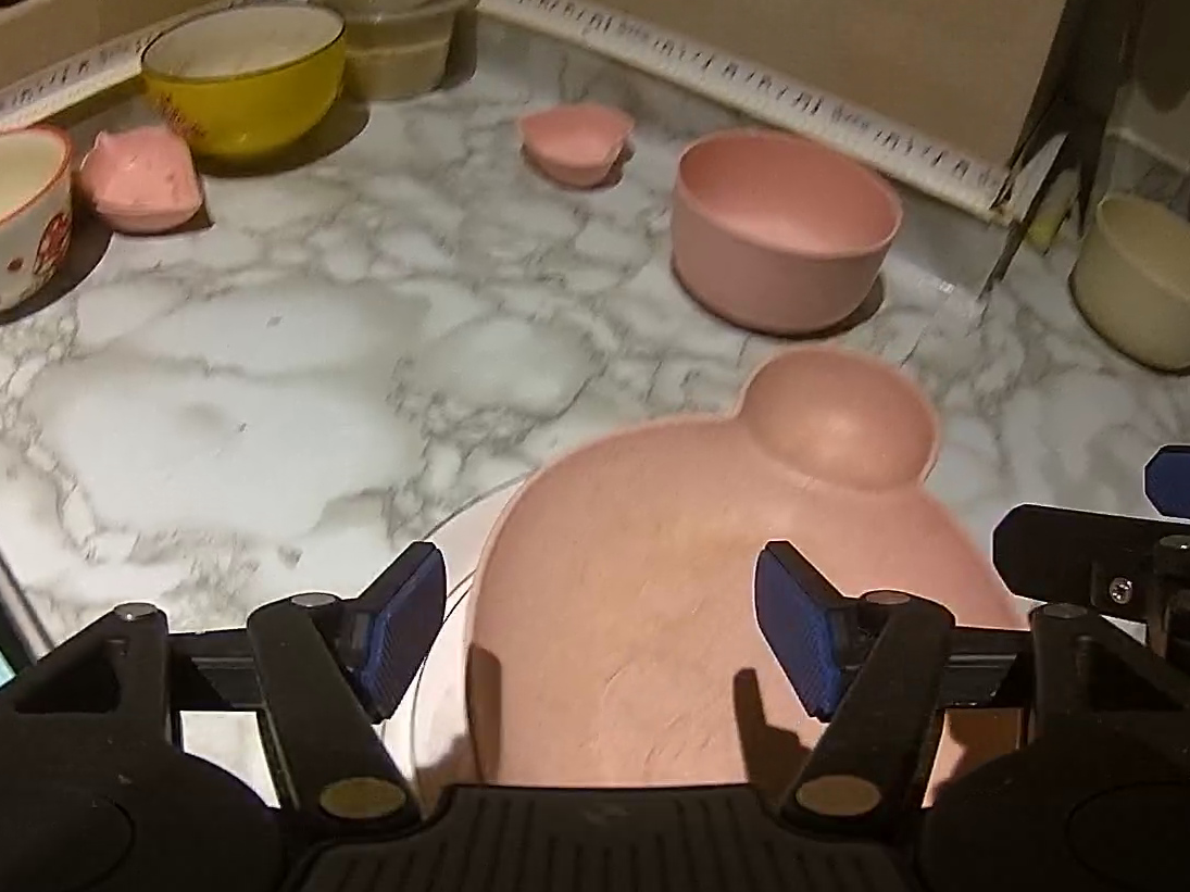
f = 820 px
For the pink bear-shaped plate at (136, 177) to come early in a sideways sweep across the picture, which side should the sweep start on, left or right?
left
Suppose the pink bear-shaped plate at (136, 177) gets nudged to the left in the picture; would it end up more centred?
no
